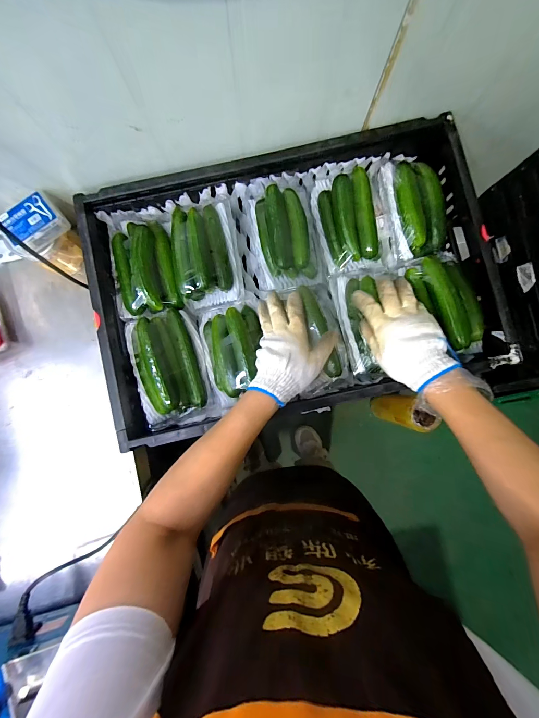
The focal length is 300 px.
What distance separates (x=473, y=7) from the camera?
331 millimetres

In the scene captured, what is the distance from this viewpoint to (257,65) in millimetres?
343

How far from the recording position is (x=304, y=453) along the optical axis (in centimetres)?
125.9

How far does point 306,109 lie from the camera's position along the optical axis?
41.5 cm

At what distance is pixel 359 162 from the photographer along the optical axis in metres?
0.49

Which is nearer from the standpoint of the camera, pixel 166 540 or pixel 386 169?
pixel 166 540

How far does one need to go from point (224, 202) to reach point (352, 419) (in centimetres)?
107.0

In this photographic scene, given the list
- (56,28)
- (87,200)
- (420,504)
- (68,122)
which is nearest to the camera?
(56,28)

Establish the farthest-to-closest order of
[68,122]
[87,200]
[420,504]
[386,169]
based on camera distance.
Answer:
[420,504]
[386,169]
[87,200]
[68,122]

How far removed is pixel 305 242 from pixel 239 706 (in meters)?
0.49

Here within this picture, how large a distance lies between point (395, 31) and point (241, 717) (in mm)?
612

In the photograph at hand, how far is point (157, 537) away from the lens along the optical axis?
0.952 ft

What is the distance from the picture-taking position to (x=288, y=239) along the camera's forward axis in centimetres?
46.6

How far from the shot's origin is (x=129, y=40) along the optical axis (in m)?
0.30

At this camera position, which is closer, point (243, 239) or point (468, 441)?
point (468, 441)

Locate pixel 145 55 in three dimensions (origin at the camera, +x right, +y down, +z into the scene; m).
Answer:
(-0.131, -0.320, 0.313)

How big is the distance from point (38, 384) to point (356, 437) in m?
1.14

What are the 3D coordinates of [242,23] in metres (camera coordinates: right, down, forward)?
(-0.027, -0.337, 0.298)

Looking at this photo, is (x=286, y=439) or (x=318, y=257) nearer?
(x=318, y=257)

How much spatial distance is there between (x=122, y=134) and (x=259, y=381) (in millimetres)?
373

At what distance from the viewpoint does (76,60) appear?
30.7 centimetres

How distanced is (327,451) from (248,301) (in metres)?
0.98

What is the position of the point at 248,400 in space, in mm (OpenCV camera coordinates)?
(-26, 51, 369)
